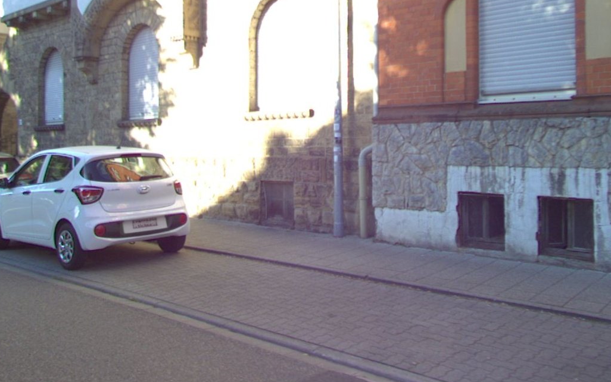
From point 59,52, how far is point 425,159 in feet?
36.2

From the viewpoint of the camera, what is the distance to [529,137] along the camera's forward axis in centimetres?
692

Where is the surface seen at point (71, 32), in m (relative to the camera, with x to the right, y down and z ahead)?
(-5.88, -3.86, 14.53)

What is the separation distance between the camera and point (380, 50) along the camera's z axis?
336 inches

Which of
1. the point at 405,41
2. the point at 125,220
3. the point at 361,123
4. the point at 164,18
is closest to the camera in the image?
the point at 125,220

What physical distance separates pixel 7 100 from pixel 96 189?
12973mm

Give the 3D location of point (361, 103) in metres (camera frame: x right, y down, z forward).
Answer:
(0.83, -1.27, 8.87)

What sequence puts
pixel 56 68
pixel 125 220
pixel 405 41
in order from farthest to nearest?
pixel 56 68
pixel 405 41
pixel 125 220

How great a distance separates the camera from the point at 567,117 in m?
6.64

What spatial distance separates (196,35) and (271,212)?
3.63 meters

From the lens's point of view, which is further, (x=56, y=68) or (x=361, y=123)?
(x=56, y=68)

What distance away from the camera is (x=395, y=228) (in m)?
8.23

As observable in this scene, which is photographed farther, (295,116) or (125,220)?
(295,116)

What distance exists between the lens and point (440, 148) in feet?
25.3

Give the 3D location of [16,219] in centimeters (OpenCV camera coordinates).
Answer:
(-403, 38, 830)

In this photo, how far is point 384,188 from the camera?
27.3 feet

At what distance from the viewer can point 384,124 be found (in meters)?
8.25

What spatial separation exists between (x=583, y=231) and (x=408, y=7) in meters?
3.54

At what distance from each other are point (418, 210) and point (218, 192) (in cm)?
439

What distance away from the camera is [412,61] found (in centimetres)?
797

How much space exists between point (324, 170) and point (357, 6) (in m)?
2.52

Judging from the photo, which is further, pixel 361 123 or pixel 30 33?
pixel 30 33

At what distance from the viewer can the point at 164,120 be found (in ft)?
39.8
